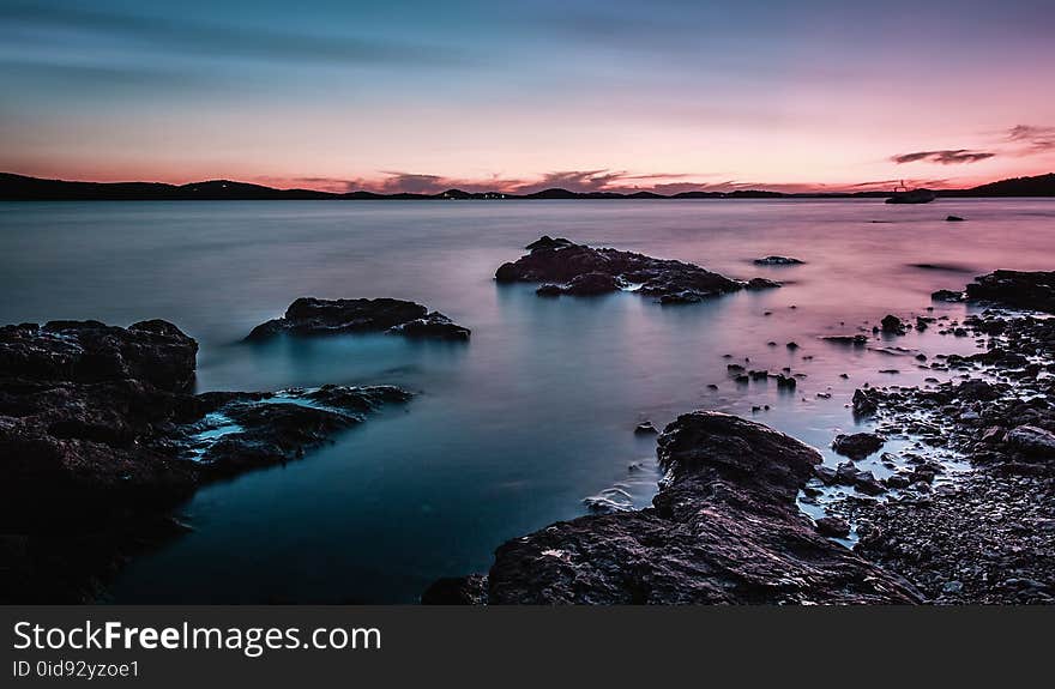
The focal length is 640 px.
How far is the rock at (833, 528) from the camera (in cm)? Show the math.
Opposite edges: (815, 525), (851, 528)
Real span: about 38.6 cm
Span in pixels = sqrt((851 - 815)^2 + (528 - 525)^2) = 36 px
Depth = focal length * real span / span in pixels = 640 * 38.6 / 36 = 686.2 cm
